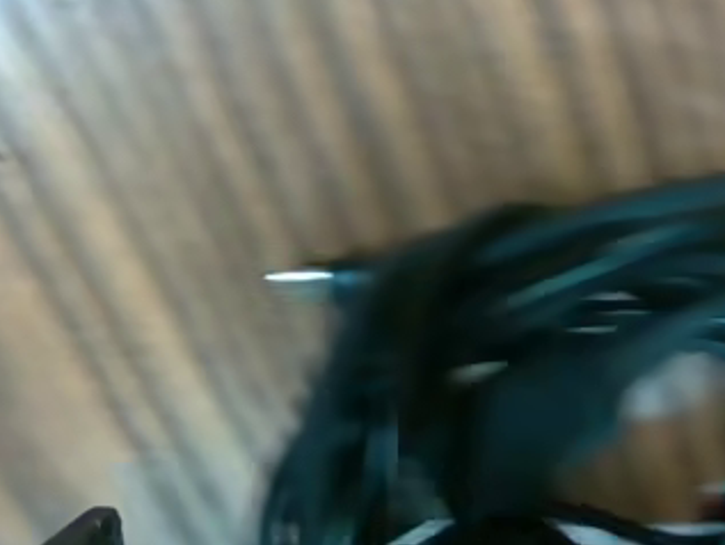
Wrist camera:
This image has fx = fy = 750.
How far apart are point (623, 186) and the coil at (625, 381) in real space, point to point, in inches? Number only.
Answer: 1.1
Estimate the camera's range to the coil at (625, 381). In inches, please. Number only.
Answer: 4.0
depth of point (305, 488)
In inches, please. Number only.
Answer: 4.7
Of point (296, 360) and point (678, 72), which one is farther from the camera?
Answer: point (296, 360)
What depth would a depth sensor at the camera report for point (74, 140), in inches? Number only.
Answer: 4.2
What's the depth of point (264, 104) in this frame, in inches? Number only.
Answer: 4.1
